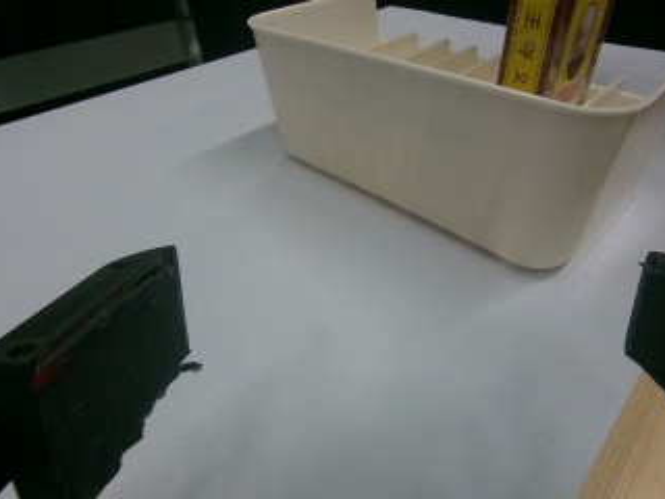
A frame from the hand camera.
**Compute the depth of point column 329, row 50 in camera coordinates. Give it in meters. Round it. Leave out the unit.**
0.23

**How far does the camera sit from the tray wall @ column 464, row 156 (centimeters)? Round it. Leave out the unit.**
21

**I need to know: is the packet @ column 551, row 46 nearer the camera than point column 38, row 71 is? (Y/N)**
Y

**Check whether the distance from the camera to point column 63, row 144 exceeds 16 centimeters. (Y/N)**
Y

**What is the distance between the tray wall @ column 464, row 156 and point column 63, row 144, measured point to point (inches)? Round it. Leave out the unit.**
13

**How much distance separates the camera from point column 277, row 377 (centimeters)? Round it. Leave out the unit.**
19

